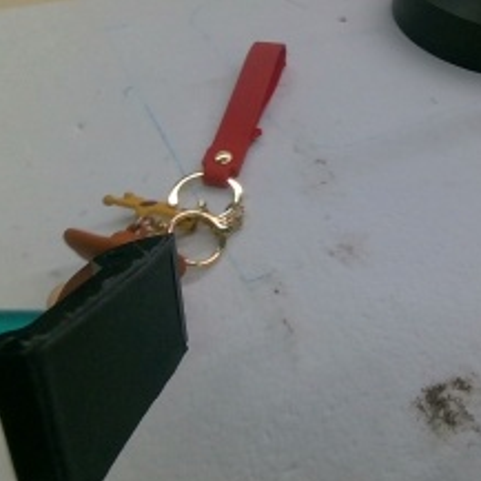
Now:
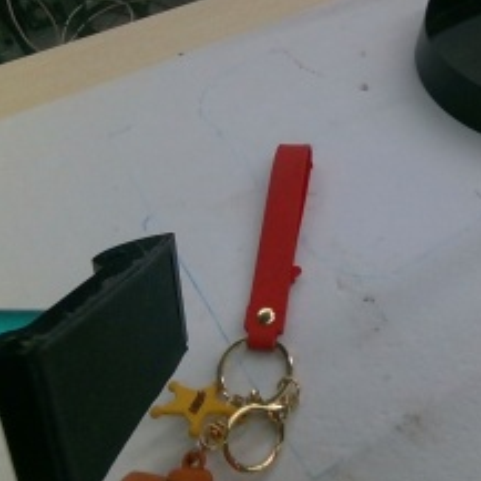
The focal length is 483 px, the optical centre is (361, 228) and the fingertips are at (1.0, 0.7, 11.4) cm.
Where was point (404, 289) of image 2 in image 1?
[354, 158]
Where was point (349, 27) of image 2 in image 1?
out of view
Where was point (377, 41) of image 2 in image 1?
out of view
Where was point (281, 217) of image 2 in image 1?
[249, 92]
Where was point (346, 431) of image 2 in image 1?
[283, 250]
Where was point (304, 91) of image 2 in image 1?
[288, 17]
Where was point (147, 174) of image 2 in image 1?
[134, 58]
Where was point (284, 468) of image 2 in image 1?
[220, 271]
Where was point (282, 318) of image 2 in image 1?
[238, 164]
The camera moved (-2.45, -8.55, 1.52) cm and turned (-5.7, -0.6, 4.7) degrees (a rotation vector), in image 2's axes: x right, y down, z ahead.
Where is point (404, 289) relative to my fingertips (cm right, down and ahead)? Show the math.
Match in image 1: (354, 158)
Lens distortion: small
Corrected for the turn = (354, 158) rotated by (5.7, 0.6, -4.7) degrees = (351, 109)
Parallax in y = 109 - 289 = -180 px
Pixels from centre = 109 - 228 = -119 px
Depth = (focal length * move down - pixels from centre * move ahead) / parallax = (483 * (-8.55) - (-119) * 1.52) / (-180) = (-4129.65 - (-180.88)) / (-180) = -3948.77 / (-180) = 21.9 cm
Right of the camera = (x - centre x) * depth / focal length = (404 - 361) * 21.9 / 483 = 1.9 cm
Down from the camera = (y - centre y) * depth / focal length = (289 - 228) * 21.9 / 483 = 2.8 cm
From the fingertips = (right, down, depth) - fingertips = (1.9, 2.8, 21.9) - (1.0, 0.7, 11.4) = (0.9, 2.1, 10.5) cm
Is that point where the fingertips would close? no
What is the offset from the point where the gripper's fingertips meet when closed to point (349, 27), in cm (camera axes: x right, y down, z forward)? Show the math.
Match in image 1: out of view, so can't triangulate
Estimated depth ~ 33.1 cm
Right of the camera = (x - centre x) * depth / focal length = (349 - 361) * 33.1 / 483 = -0.8 cm
Down from the camera = (y - centre y) * depth / focal length = (27 - 228) * 33.1 / 483 = -13.8 cm
From the fingertips = (right, down, depth) - fingertips = (-0.8, -13.8, 33.1) - (1.0, 0.7, 11.4) = (-1.8, -14.5, 21.7) cm
Is that point where the fingertips would close? no
